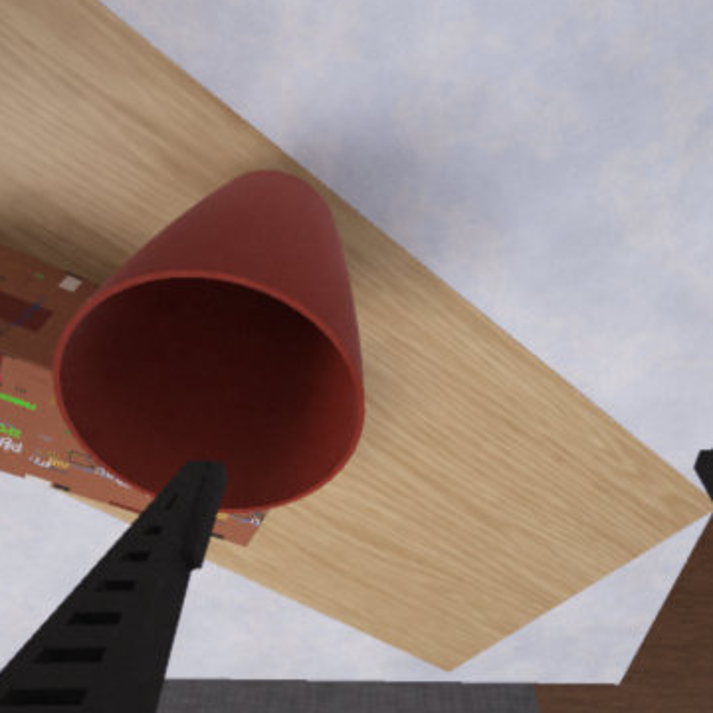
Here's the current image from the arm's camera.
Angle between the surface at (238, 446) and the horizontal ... 86°
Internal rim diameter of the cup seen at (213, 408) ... 7.3 centimetres
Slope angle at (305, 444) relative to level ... 86°
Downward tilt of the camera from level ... 57°
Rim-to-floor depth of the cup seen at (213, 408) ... 11.2 centimetres
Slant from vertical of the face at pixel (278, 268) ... 3°
